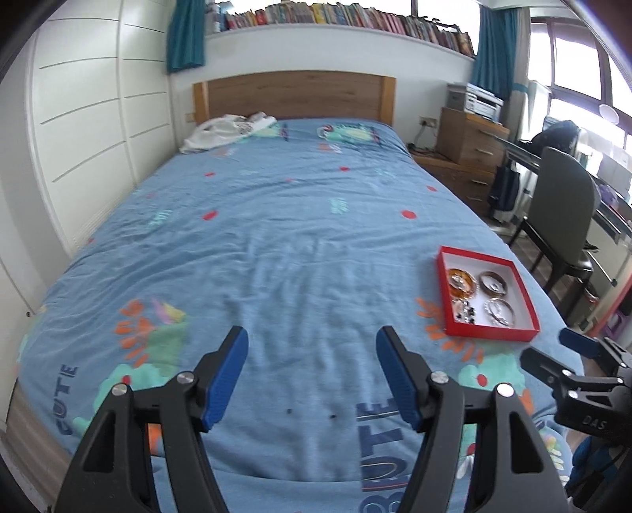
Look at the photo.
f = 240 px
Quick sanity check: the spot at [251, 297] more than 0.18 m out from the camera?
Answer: Yes
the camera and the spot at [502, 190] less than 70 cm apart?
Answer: No
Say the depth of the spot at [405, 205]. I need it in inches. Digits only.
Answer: 27.1
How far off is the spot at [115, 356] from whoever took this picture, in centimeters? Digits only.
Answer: 29.5
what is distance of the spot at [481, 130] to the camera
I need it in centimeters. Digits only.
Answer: 127.4
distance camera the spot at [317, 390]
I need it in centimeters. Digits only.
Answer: 28.8
